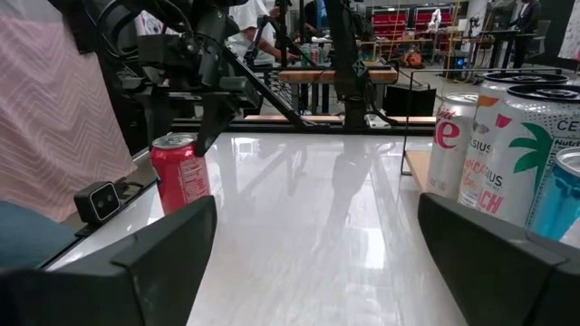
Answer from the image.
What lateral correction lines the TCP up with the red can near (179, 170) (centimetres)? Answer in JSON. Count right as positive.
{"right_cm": -14.1}
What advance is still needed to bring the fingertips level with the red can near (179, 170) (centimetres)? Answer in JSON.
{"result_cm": 22.8}
